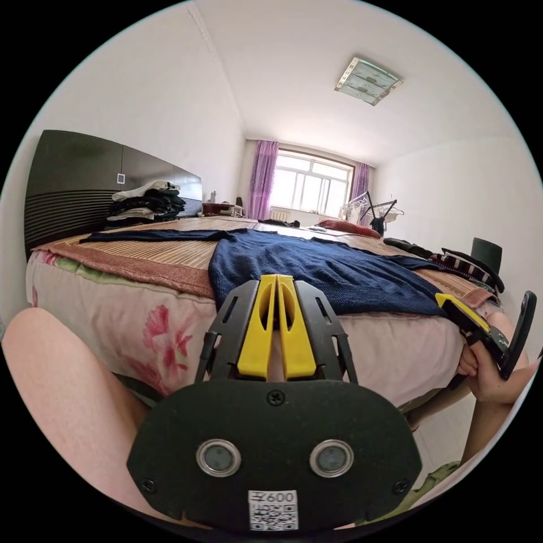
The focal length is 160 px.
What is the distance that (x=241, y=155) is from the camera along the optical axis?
3971 millimetres

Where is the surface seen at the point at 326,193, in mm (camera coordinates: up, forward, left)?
(2687, 4685, -1779)

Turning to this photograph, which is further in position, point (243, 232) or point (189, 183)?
point (189, 183)

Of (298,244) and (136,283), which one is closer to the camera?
(136,283)

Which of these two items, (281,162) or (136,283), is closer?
(136,283)

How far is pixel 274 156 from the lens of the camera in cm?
409.9

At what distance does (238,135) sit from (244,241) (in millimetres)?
4689

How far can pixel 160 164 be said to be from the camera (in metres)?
1.263

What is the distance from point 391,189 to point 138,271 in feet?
17.581

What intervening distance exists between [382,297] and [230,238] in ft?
1.629

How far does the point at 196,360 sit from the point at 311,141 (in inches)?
213.14

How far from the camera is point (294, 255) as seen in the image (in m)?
0.425

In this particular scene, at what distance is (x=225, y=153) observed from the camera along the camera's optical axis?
295.3cm

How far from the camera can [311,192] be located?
4.696m

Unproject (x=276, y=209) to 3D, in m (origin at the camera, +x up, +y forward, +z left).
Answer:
(2.091, 4.818, -0.134)

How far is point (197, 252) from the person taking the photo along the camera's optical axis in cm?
37.0

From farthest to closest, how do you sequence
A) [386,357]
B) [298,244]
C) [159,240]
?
[298,244]
[159,240]
[386,357]

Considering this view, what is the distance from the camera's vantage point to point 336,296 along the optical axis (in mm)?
223

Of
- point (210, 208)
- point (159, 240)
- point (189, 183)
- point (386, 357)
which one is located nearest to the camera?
point (386, 357)

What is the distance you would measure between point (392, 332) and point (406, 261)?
67.8 centimetres

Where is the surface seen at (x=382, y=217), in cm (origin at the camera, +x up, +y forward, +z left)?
(130.6, 296.2, -248.4)

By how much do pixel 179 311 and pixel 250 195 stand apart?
16.407 ft

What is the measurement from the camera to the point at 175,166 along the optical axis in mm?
1567
